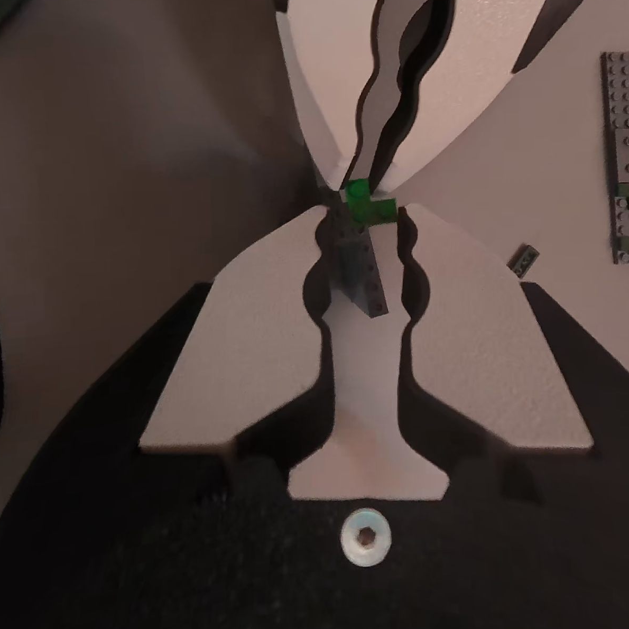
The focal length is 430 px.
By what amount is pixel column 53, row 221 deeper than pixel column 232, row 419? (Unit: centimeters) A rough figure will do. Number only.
15
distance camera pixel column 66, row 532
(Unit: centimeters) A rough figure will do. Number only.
6
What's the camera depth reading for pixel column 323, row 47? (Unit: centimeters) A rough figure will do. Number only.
10
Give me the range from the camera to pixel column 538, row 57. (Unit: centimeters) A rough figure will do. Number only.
22
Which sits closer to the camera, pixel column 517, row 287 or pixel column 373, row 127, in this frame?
pixel column 517, row 287
